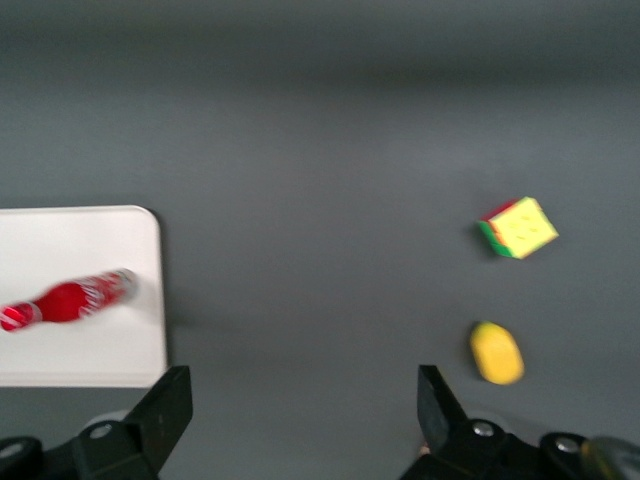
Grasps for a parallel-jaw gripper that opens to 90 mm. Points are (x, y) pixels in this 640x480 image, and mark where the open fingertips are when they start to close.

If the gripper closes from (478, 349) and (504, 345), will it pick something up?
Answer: No

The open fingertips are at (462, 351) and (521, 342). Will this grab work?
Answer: Yes

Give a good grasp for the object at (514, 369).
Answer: [[464, 341], [523, 362]]

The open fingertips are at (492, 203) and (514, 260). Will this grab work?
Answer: Yes

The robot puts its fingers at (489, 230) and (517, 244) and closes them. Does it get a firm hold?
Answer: No

